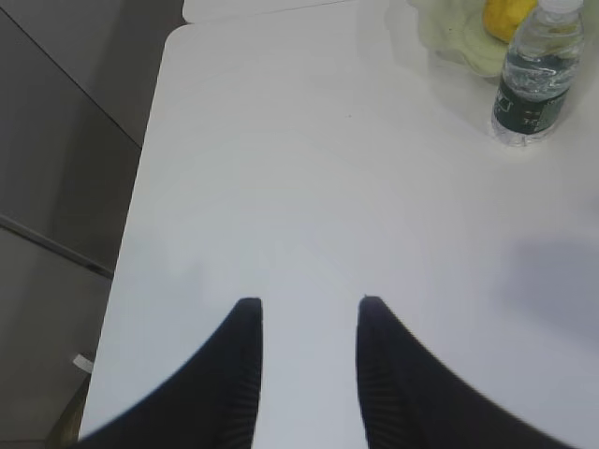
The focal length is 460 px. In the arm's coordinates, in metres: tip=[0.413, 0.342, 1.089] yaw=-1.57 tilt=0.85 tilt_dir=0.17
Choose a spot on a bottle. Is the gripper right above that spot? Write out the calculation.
Bottle: pixel (541, 63)
Where the gripper would land: (375, 410)
Error right in the image ≈ 0.159 m
Error up in the image ≈ 0.256 m
Image right, in the arm's axes = (cos(yaw), sin(yaw)) = (cos(-1.57), sin(-1.57)) = (0.001, -1.000)
Image up, in the arm's axes = (-sin(yaw), cos(yaw)) = (1.000, 0.001)
Move = error right × image right + error up × image up = 0.159 × (0.001, -1.000) + 0.256 × (1.000, 0.001) = (0.256, -0.159) m
Goal = tip + move = (0.413, 0.342) + (0.256, -0.159) = (0.669, 0.183) m
Length of the move = √(0.256² + (-0.159)²) = 0.301 m
Lined up (within 0.02 m)? 0.301 ≥ 0.02, so no
